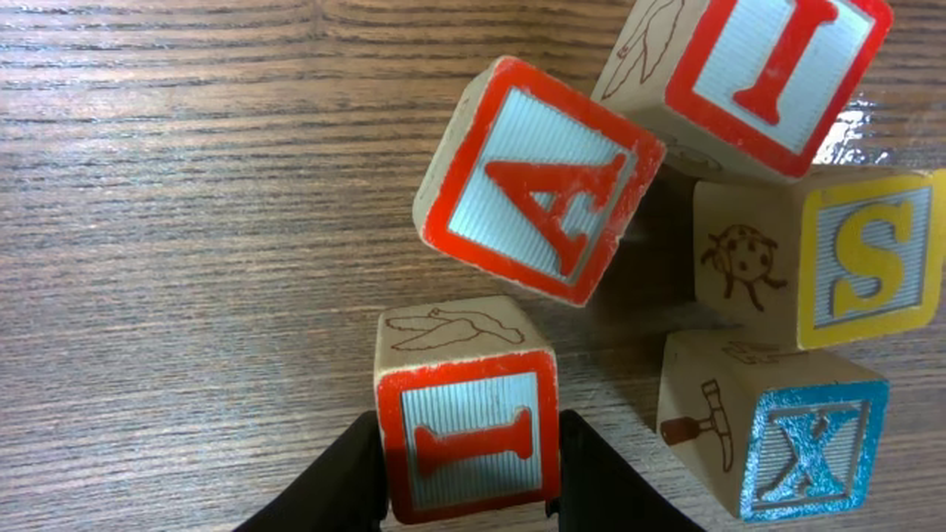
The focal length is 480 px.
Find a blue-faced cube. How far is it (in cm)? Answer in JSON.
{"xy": [770, 408], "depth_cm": 8.8}
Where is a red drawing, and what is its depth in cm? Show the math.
Position in the image: (441, 449)
Endpoints: (418, 452), (531, 432)
Span in pixels = sqrt((531 - 418)^2 + (452 - 432)^2) = 115 px
True span: about 1.9 cm
Distance from the camera = focal length * true span / span in pixels = 480 * 1.9 / 115 = 7.9 cm
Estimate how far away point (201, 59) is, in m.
0.087
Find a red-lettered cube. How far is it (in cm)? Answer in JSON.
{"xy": [733, 73], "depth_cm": 7.2}
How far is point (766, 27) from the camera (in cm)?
7.1
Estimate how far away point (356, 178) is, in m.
0.096
